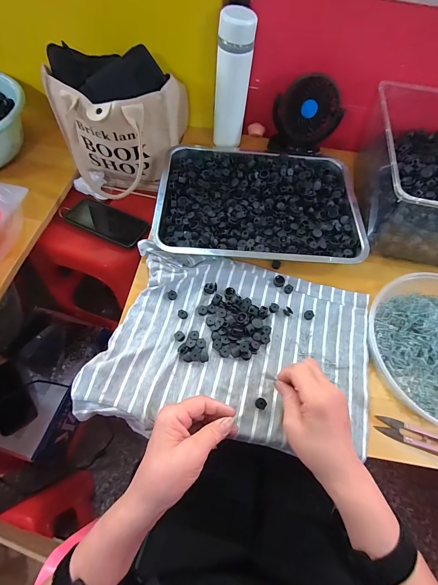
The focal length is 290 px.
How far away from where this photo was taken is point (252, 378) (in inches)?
15.55

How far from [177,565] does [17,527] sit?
14.27 inches

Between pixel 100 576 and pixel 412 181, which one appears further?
pixel 412 181

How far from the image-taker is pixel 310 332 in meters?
0.429

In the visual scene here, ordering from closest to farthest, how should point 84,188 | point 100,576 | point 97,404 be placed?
point 100,576
point 97,404
point 84,188

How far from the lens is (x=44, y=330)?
2.342 feet

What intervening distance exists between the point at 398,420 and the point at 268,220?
0.350 metres

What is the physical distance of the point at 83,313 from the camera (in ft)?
2.770

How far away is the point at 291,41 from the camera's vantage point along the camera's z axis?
0.521 meters

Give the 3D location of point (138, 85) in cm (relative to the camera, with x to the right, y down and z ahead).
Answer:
(-12.8, -32.8, 46.1)

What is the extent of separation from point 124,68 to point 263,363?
1.654 ft

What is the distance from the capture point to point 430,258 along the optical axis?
1.550ft

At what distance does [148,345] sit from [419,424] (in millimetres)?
376

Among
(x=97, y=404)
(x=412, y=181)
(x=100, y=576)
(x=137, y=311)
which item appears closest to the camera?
(x=100, y=576)

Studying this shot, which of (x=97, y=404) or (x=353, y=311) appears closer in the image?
(x=97, y=404)

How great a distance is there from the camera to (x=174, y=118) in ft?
1.796

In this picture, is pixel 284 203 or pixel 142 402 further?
pixel 284 203

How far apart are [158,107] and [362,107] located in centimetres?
40.2

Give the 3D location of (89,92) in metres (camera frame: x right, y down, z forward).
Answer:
(-0.210, -0.324, 0.472)

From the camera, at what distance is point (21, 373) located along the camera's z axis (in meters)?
0.693

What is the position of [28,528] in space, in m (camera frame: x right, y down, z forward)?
(-0.342, 0.423, 0.521)

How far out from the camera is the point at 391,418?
38.0cm

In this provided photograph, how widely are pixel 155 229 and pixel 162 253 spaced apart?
39mm
